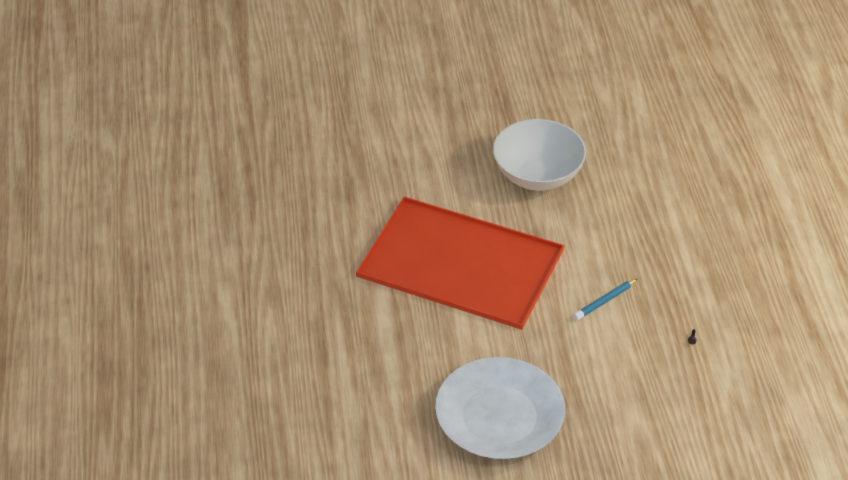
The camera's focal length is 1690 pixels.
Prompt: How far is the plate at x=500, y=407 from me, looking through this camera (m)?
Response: 2.66

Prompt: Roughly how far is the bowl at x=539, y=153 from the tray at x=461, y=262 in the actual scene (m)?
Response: 0.31

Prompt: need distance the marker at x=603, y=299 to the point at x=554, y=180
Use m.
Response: 0.25

